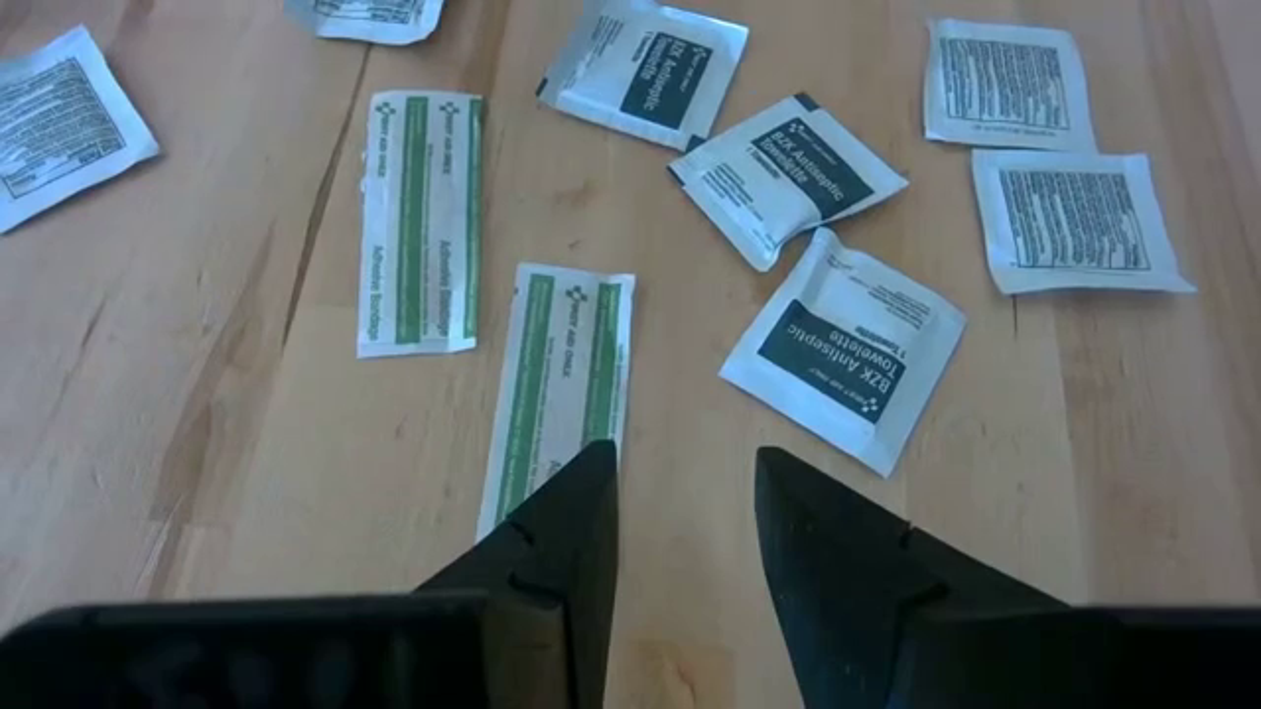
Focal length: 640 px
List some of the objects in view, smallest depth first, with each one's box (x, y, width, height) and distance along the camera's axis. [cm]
1. green white bandage packet: [477, 264, 157, 276], 17.7 cm
2. white antiseptic towelette packet: [721, 228, 244, 251], 17.9 cm
3. white antiseptic towelette packet: [973, 150, 223, 143], 19.3 cm
4. white antiseptic towelette packet: [670, 93, 238, 179], 19.8 cm
5. white antiseptic towelette packet: [0, 26, 160, 206], 19.8 cm
6. green white bandage packet: [359, 91, 124, 267], 19.8 cm
7. white antiseptic towelette packet: [538, 0, 211, 152], 21.0 cm
8. white antiseptic towelette packet: [924, 20, 171, 132], 21.0 cm

